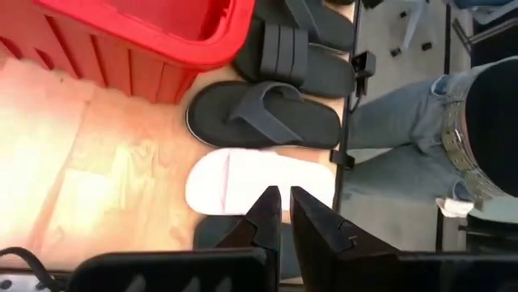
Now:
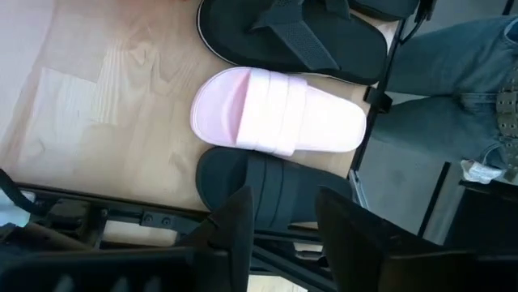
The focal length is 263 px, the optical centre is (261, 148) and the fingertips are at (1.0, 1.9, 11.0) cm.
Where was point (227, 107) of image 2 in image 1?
[215, 181]
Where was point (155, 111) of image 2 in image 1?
[156, 192]
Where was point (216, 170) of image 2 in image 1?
[210, 236]
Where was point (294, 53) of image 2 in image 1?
[262, 133]
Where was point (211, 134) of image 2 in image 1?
[203, 205]
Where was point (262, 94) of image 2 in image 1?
[242, 167]
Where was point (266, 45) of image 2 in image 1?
[240, 129]
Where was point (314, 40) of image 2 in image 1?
[276, 122]
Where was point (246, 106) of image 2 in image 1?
[230, 179]
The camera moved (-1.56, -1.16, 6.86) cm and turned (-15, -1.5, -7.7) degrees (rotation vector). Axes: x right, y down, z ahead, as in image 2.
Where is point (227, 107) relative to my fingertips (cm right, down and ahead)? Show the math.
In image 1: (215, 181)
Lens distortion: small
With the camera's turn undone = (215, 181) rotated by (15, 1.5, 7.7) degrees = (223, 106)
Shift in x = 223 - 227 = -4 px, too small to triangulate
Estimated depth: about 30.7 cm
Right of the camera = (x - centre x) * depth / focal length = (227 - 261) * 30.7 / 263 = -4.0 cm
Down from the camera = (y - centre y) * depth / focal length = (107 - 148) * 30.7 / 263 = -4.8 cm
Offset = (right, down, depth) - fingertips = (-4.0, -4.8, 30.7) - (1.0, 1.9, 11.0) = (-5.0, -6.7, 19.7) cm
Between the fingers? no
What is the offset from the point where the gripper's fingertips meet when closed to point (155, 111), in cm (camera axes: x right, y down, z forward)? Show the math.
In image 1: (156, 192)
Lens distortion: small
With the camera's turn undone = (156, 192) rotated by (15, 1.5, 7.7) degrees = (164, 109)
Shift in x = 164 - 155 = 9 px, too small to triangulate
Estimated depth: about 30.2 cm
Right of the camera = (x - centre x) * depth / focal length = (155 - 261) * 30.2 / 263 = -12.2 cm
Down from the camera = (y - centre y) * depth / focal length = (111 - 148) * 30.2 / 263 = -4.2 cm
Offset = (right, down, depth) - fingertips = (-12.2, -4.2, 30.2) - (1.0, 1.9, 11.0) = (-13.2, -6.1, 19.2) cm
Between the fingers? no
